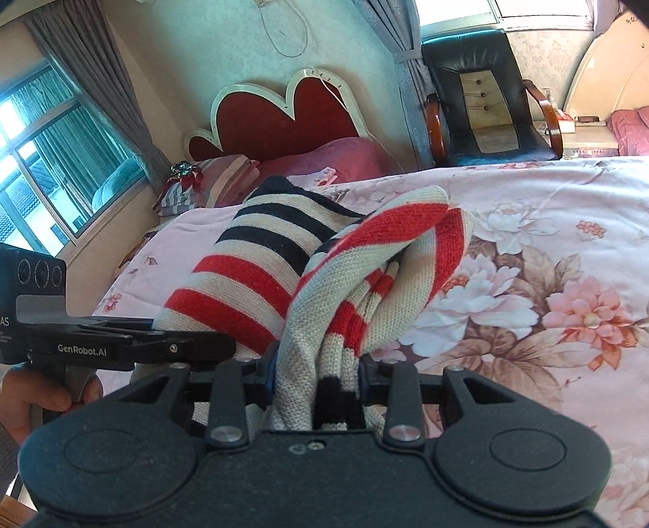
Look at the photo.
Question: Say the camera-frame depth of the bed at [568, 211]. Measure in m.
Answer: 0.262 m

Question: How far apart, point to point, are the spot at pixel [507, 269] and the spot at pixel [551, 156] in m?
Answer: 0.964 m

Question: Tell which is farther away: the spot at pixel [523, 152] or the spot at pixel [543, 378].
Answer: the spot at pixel [523, 152]

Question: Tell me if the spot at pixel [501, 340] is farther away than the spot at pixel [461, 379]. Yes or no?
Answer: yes

